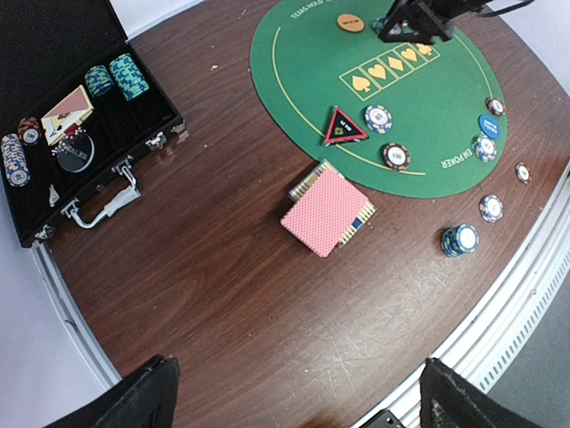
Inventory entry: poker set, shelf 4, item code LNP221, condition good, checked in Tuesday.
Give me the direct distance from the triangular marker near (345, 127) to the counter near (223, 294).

approx 27.2 cm

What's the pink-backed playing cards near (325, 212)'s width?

Roughly 8.9 cm.

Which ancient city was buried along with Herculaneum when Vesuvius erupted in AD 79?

Pompeii

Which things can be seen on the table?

There is a green poker mat, poker chips, playing cards, a marker with a red border and an open black case.

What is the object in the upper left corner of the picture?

It is an open black case.

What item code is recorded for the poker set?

The item code is LNP221.

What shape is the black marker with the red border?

It is a triangle.

